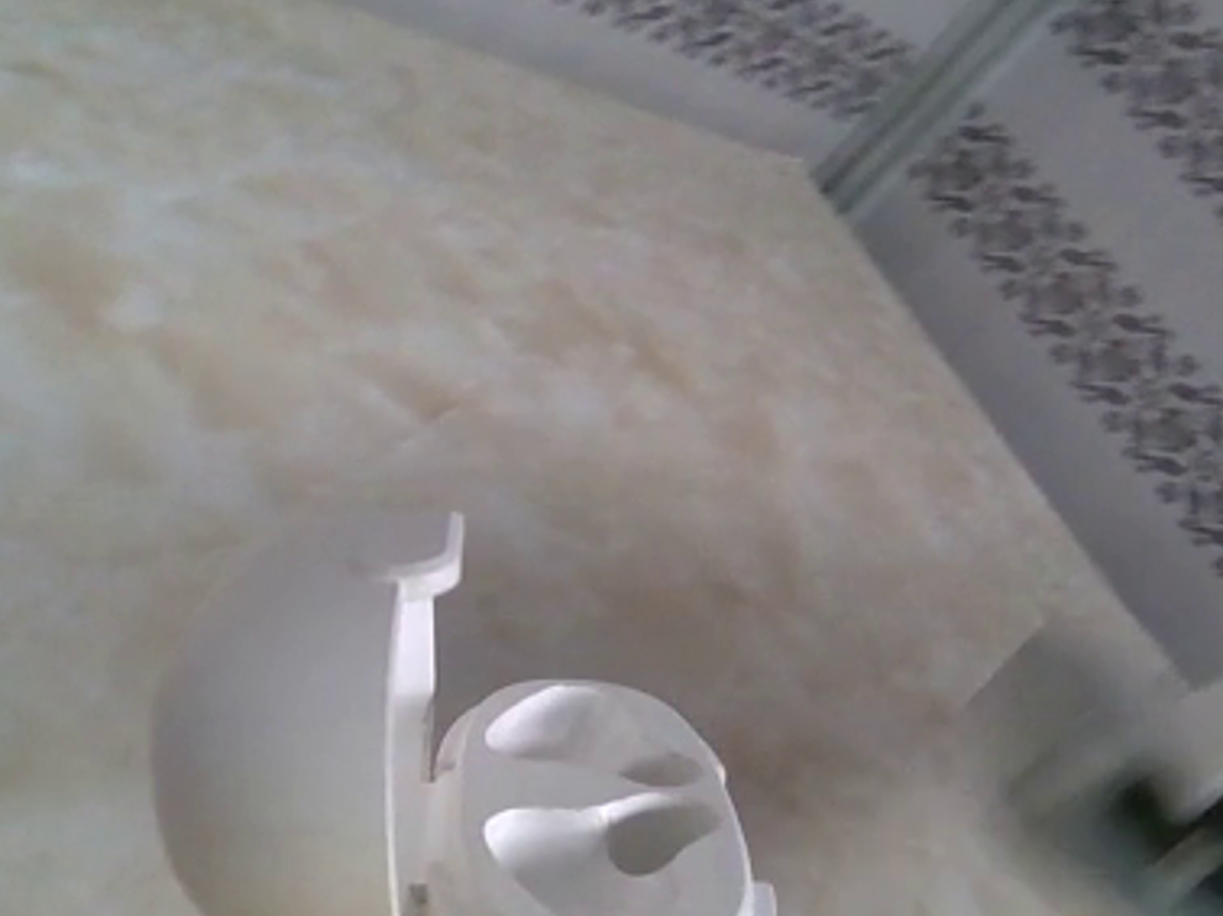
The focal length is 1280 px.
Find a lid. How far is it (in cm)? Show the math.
Pixel: (289, 739)
Endpoints: (158, 707), (431, 740)
Span in pixels = sqrt((431 - 158)**2 + (740 - 707)**2) = 275 px
Physical span ~ 1.6 cm
Distance from the camera = focal length * physical span / span in pixels = 1280 * 1.6 / 275 = 7.4 cm
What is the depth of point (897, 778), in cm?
49.7
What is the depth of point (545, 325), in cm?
53.8
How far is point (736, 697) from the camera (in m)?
0.461
